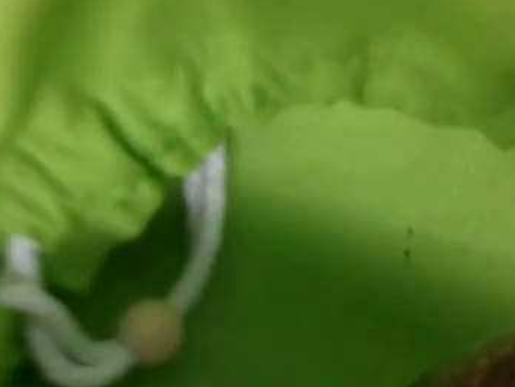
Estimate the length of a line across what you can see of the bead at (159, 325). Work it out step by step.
Actual size ≈ 1.4 cm
Edges: (128, 348), (178, 312)
Size in pixels = √((178 - 128)² + (348 - 312)²) = 62 px
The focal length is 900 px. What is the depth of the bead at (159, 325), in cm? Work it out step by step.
Distance = focal length × actual size / size in pixels = 900 × 1.4 / 62 = 20.3 cm
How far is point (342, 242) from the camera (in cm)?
20.7
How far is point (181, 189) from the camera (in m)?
0.21
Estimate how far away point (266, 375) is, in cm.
21.0
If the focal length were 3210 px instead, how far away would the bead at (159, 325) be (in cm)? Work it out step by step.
Distance = focal length × actual size / size in pixels = 3210 × 1.4 / 62 = 72.5 cm
